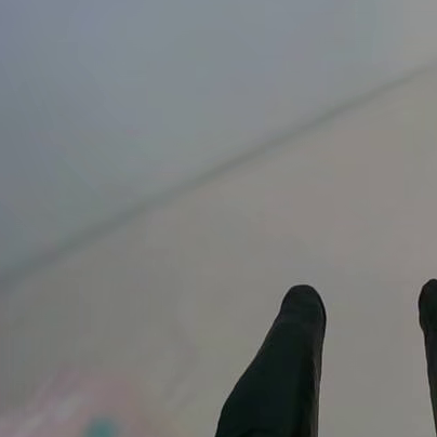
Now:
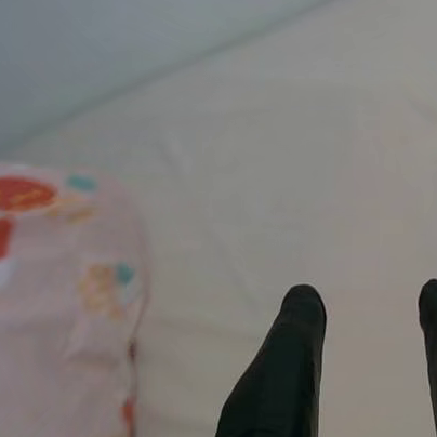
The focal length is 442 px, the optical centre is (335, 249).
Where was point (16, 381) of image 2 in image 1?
out of view
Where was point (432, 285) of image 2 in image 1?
on the gripper
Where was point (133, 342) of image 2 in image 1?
out of view
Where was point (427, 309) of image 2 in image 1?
on the gripper
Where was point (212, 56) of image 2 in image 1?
[197, 194]
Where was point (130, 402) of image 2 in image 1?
out of view
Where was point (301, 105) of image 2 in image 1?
hidden
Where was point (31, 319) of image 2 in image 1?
out of view
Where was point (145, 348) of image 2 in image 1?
out of view
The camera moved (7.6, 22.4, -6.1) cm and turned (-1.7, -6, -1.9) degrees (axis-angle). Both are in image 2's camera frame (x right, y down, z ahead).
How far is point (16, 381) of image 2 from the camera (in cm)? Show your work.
Same point in image 1: out of view, so can't triangulate
Depth ≈ 25.9 cm
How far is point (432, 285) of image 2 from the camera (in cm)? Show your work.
Same point in image 1: it moves with the camera, so can't triangulate
Depth ≈ 10.3 cm
